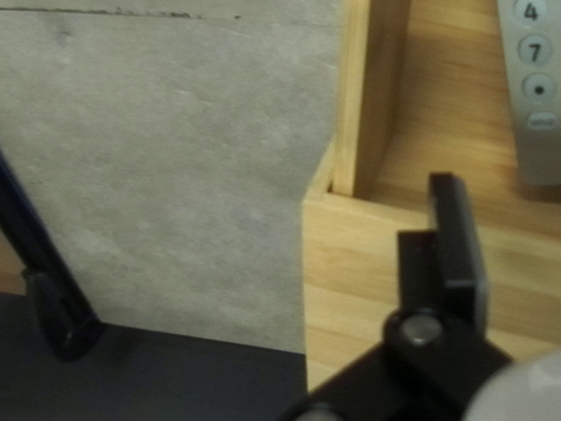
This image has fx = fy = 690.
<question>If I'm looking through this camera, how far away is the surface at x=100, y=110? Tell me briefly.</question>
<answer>The surface at x=100, y=110 sits 46.5 cm from the camera.</answer>
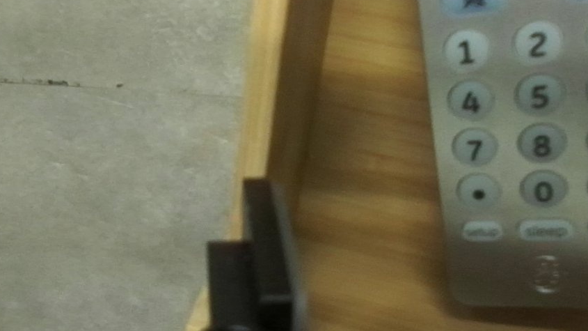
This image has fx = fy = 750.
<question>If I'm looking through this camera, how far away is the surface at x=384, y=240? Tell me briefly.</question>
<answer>The surface at x=384, y=240 sits 23.5 cm from the camera.</answer>
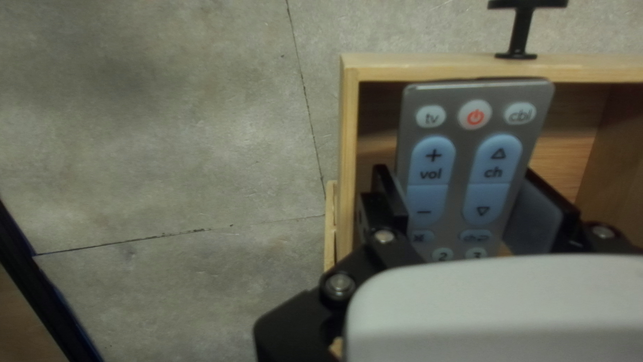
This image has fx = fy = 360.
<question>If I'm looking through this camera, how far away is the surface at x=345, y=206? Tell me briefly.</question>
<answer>The surface at x=345, y=206 sits 16.3 cm from the camera.</answer>
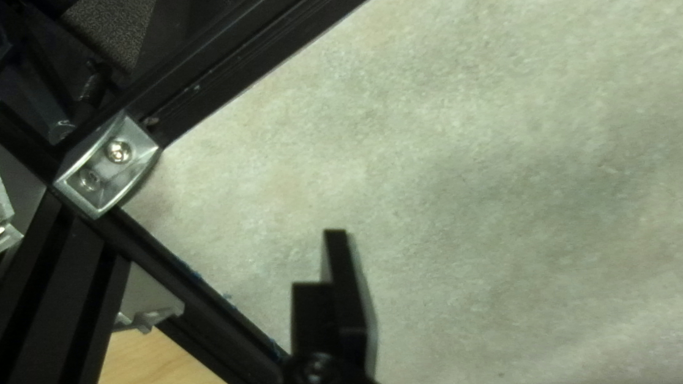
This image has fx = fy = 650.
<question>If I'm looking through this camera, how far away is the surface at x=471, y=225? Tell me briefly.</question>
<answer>The surface at x=471, y=225 sits 26.1 cm from the camera.</answer>
